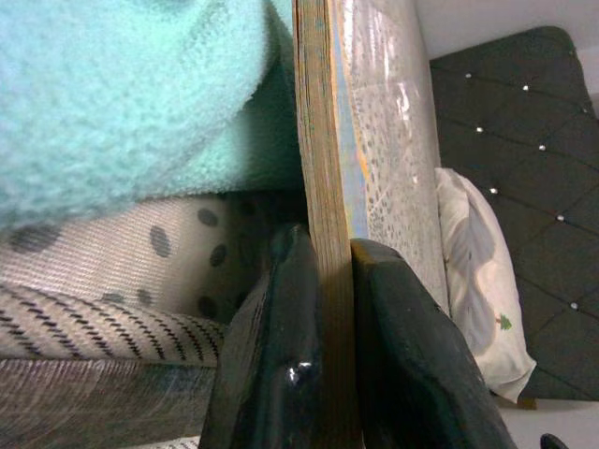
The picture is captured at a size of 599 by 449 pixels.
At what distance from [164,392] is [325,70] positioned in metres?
0.089

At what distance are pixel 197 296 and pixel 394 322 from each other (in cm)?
6.6

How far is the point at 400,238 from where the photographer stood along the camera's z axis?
0.512 metres

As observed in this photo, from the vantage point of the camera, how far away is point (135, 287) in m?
0.095

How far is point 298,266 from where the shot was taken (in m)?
0.074

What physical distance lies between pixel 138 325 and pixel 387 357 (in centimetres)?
5.5

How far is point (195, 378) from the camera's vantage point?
0.318ft

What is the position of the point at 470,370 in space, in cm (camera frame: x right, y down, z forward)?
(2.5, 2.2, 5.7)

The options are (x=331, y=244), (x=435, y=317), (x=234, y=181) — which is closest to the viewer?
(x=435, y=317)

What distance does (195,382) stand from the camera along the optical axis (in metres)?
0.097

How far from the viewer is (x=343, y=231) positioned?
0.086 m

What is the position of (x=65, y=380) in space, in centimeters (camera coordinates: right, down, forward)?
(-4.6, 3.0, 7.4)

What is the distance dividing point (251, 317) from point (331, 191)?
3.6 cm

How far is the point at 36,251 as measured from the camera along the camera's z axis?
7.6cm

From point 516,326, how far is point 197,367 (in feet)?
3.626

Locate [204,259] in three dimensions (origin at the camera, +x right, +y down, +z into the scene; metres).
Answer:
(-0.029, 0.011, 0.114)

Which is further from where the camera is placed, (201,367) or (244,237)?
(244,237)

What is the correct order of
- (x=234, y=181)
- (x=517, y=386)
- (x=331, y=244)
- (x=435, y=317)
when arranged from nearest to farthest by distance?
(x=435, y=317), (x=331, y=244), (x=234, y=181), (x=517, y=386)

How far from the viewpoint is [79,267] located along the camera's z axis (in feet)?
0.274

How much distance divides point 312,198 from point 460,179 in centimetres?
107.6

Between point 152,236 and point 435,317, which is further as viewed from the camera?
point 152,236

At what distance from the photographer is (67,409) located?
0.077 meters

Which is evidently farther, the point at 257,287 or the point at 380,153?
the point at 380,153
